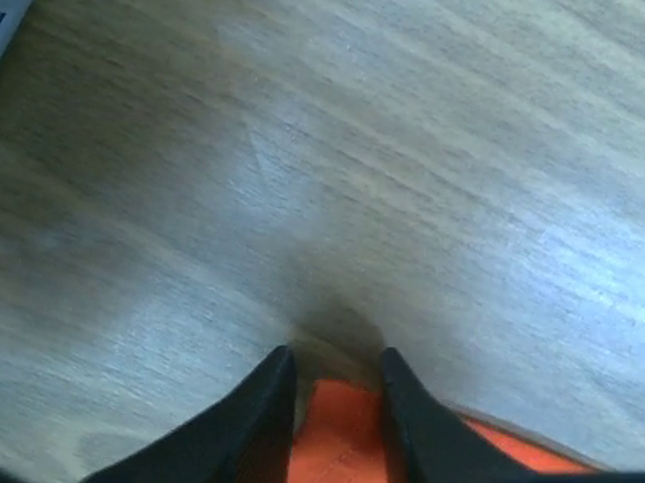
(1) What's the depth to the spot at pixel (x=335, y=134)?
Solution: 14.3 centimetres
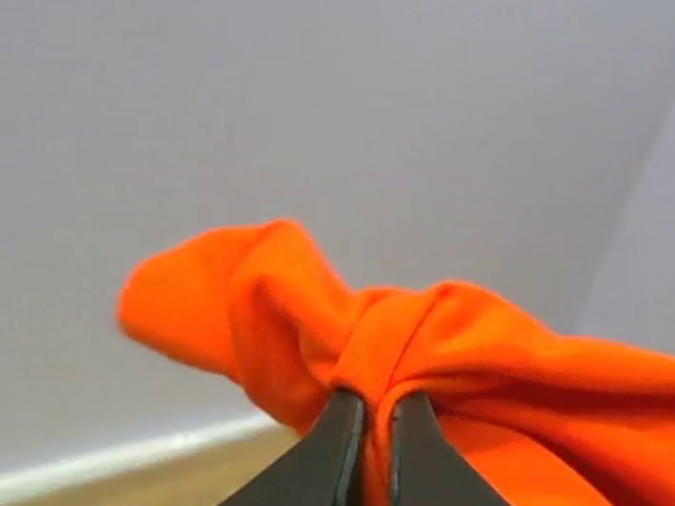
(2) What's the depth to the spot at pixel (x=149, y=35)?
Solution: 54.7 centimetres
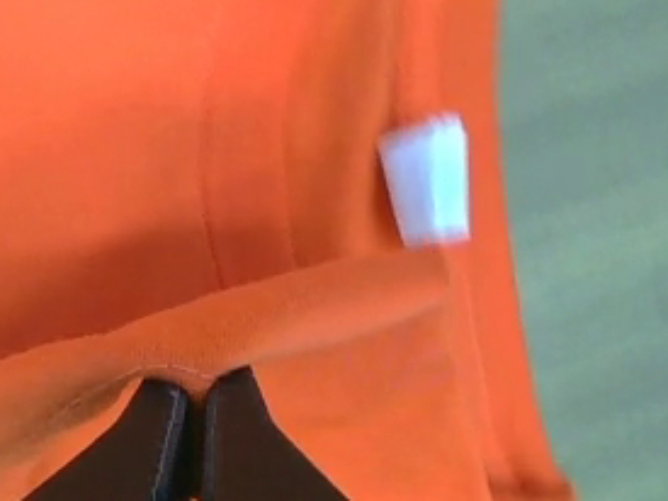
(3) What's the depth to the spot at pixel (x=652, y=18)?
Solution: 26.5 centimetres
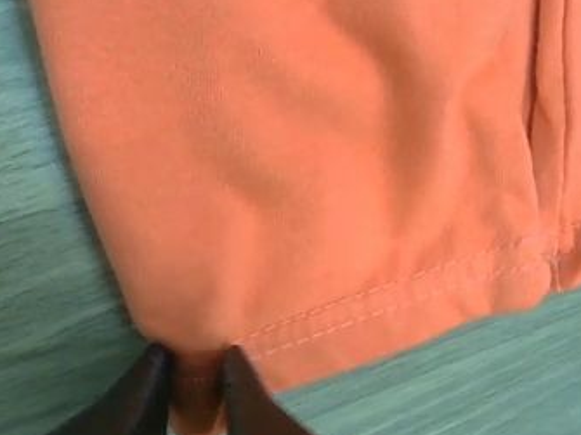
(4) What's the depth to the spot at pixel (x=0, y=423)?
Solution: 13.4 centimetres
